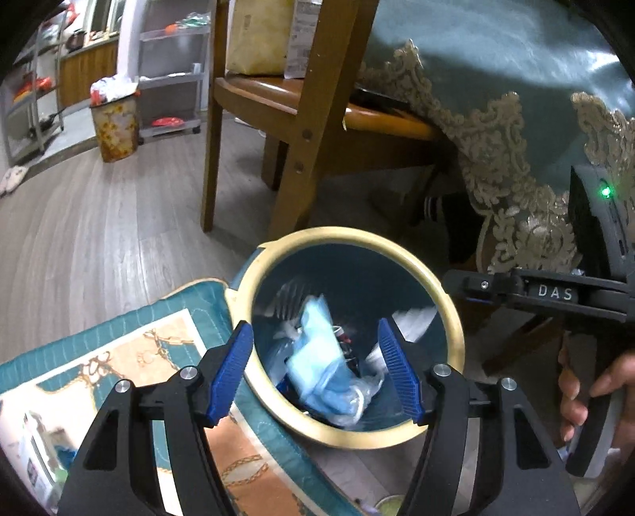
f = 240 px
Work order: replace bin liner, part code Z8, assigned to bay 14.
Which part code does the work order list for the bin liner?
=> Part code Z8
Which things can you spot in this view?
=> A gripper, a hand, a trash bin with litter, a wooden chair, a lace-edged table, a patterned mat, shelves and a second bin in the background.
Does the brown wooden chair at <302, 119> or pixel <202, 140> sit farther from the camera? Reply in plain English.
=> Seen from the camera, of the brown wooden chair at <302, 119> and pixel <202, 140> the further one is pixel <202, 140>.
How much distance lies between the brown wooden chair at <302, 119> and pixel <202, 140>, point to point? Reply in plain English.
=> The brown wooden chair at <302, 119> and pixel <202, 140> sit about 101.1 centimetres from each other.
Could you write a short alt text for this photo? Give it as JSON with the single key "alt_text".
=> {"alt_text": "A gripper with blue pads held over an open trash bin beside a wooden chair and a lace-edged table"}
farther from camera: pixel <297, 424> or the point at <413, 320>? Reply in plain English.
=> Comparing pixel <297, 424> with the point at <413, 320>, the object at greater depth is the point at <413, 320>.
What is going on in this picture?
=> A hand-held gripper with blue-padded jaws is positioned over a trash bin with some litter inside, in a room with a wooden chair and a lace-trimmed table.
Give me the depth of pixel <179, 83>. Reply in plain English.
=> The distance between the lens and pixel <179, 83> is 82.2 centimetres.
